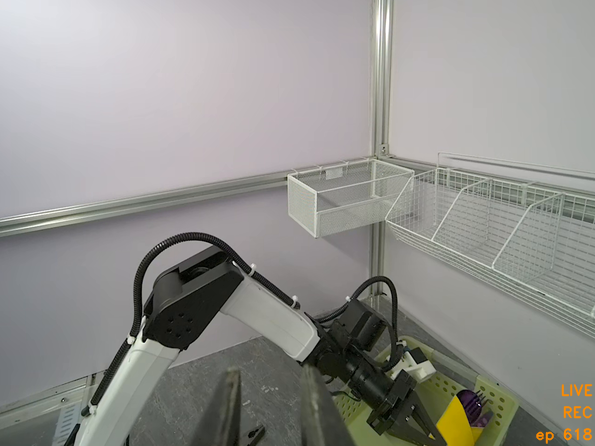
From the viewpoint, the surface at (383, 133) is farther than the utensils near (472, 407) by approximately 29.2 cm.
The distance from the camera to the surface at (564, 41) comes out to 49.7 cm.
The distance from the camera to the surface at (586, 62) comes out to 48.1 cm.
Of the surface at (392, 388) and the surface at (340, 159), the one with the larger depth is the surface at (340, 159).
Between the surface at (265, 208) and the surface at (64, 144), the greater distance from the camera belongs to the surface at (265, 208).
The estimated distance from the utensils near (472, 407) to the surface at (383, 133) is 59.7 cm.
